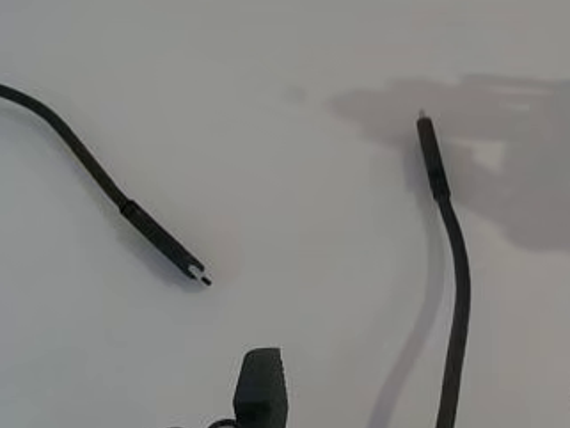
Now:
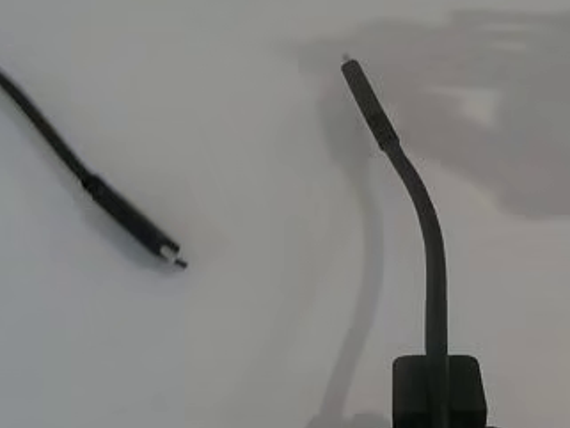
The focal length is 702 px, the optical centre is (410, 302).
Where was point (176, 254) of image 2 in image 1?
[202, 273]
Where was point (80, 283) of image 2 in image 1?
[115, 295]
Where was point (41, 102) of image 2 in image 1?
[80, 135]
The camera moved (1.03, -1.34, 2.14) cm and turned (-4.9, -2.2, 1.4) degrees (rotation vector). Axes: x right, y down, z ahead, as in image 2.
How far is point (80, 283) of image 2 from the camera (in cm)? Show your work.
In image 1: (115, 295)
Lens distortion: small
Corrected for the turn = (115, 295) rotated by (4.9, 2.2, -1.4) degrees = (144, 242)
Shift in x = 144 − 80 = 64 px
Pixels from centre = 144 − 410 = -266 px
Depth = (focal length × move right − pixels from centre × move ahead) / shift = (702 × 1.03 − (-266) × 2.14) / 64 = (723.06 − (-569.24)) / 64 = 1292.3 / 64 = 20.2 cm
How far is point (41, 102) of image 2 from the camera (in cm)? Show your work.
In image 1: (80, 135)
Lens distortion: small
Corrected for the turn = (80, 135) rotated by (4.9, 2.2, -1.4) degrees = (100, 82)
Shift in x = 100 − 41 = 59 px
Pixels from centre = 100 − 410 = -310 px
Depth = (focal length × move right − pixels from centre × move ahead) / shift = (702 × 1.03 − (-310) × 2.14) / 59 = (723.06 − (-663.4)) / 59 = 1386.46 / 59 = 23.5 cm
